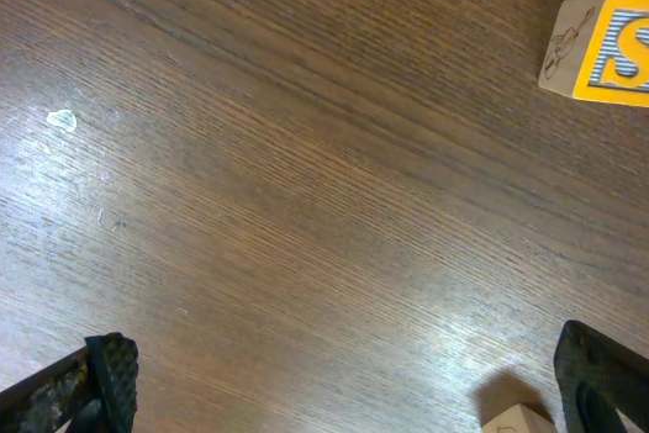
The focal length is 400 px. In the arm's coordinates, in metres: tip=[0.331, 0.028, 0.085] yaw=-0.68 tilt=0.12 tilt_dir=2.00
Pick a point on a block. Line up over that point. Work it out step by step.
Block: at (624, 40)
Where the gripper would land: (355, 205)
Gap right in the image ≈ 0.080 m
Gap up in the image ≈ 0.070 m
Image right, in the arm's axes = (cos(yaw), sin(yaw)) = (cos(-0.68), sin(-0.68)) = (0.778, -0.629)
Image up, in the arm's axes = (-sin(yaw), cos(yaw)) = (0.629, 0.778)
Move = gap right × image right + gap up × image up = 0.080 × (0.778, -0.629) + 0.070 × (0.629, 0.778) = (0.106, 0.004) m
New position = tip + move = (0.331, 0.028) + (0.106, 0.004) = (0.437, 0.032) m
Distance to move = √(0.106² + 0.004²) = 0.106 m
Lined up before moving (within 0.02 m)? 0.106 ≥ 0.02, so no
